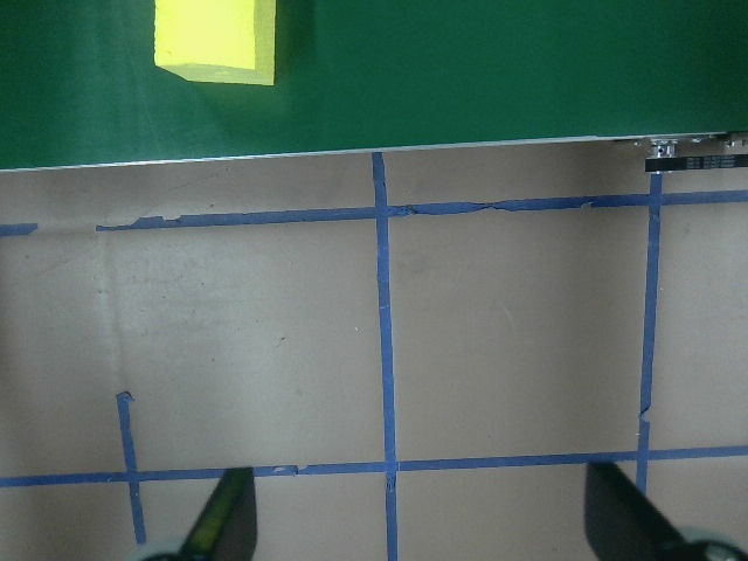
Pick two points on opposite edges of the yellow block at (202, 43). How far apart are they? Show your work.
Real span ≈ 7.6 cm
Opposite edges: (154, 43), (275, 43)
Span in pixels = 275 - 154 = 121 px
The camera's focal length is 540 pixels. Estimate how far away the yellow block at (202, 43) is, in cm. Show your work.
Depth = focal length × real span / span in pixels = 540 × 7.6 / 121 = 33.9 cm
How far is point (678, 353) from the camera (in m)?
0.50
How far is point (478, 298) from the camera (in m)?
0.49
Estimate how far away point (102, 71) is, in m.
0.38
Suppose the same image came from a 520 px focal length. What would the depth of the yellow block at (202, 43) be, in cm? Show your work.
Depth = focal length × real span / span in pixels = 520 × 7.6 / 121 = 32.7 cm
